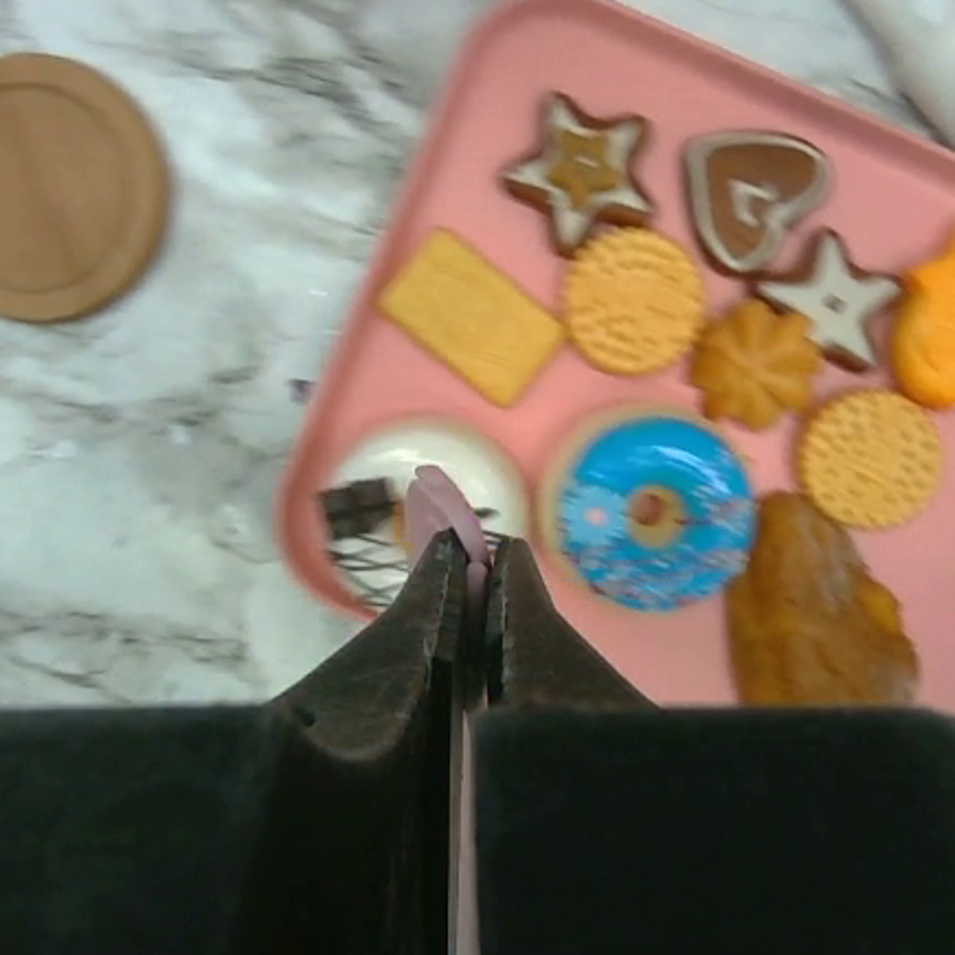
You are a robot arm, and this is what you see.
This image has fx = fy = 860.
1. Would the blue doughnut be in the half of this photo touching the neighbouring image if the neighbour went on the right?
yes
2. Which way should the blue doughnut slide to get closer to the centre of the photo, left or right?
left
